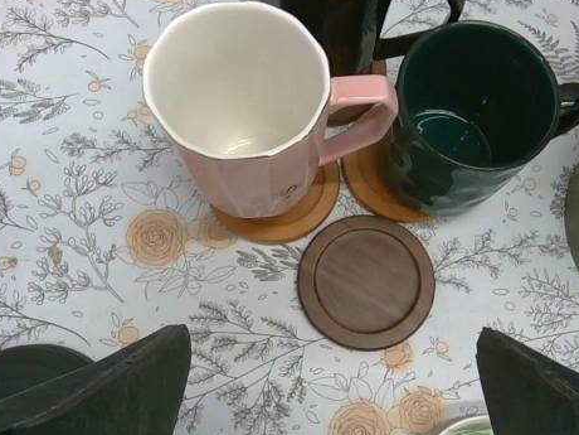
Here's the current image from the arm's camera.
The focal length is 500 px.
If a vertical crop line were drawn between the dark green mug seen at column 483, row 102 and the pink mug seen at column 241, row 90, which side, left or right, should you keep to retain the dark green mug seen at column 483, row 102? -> right
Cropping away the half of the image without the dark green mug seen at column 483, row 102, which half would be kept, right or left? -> right
